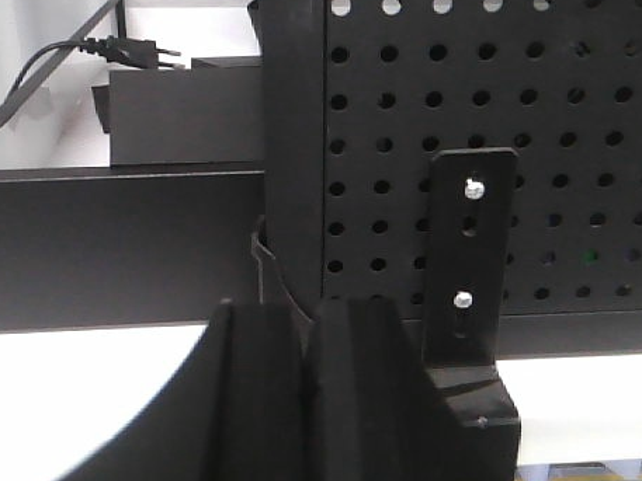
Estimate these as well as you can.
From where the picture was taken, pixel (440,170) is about 0.24m away.
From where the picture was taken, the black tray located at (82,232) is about 0.28m away.
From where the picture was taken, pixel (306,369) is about 0.10m away.
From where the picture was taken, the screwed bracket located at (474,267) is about 0.26m away.
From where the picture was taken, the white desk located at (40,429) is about 0.26m away.
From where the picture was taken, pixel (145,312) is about 0.30m away.
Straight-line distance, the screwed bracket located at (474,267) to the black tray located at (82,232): 0.15m.
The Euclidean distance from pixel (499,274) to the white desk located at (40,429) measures 0.18m.
